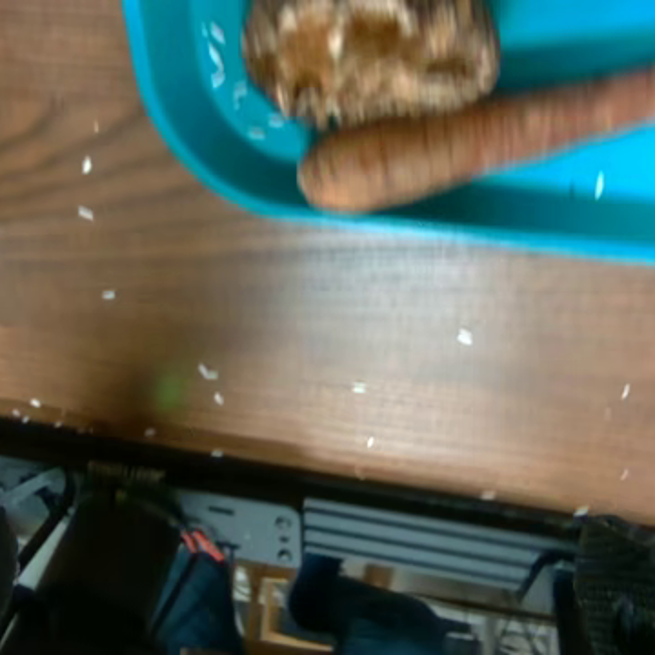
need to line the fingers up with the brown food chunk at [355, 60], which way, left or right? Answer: Right.
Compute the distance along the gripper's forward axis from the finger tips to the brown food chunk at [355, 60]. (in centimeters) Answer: 10.1 cm.
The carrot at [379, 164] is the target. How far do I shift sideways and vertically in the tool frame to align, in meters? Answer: Right by 0.024 m / up by 0.040 m.
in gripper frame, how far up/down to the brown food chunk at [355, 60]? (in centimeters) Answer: Up by 6.7 cm.
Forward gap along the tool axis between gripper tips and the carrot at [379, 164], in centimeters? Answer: 10.2 cm.
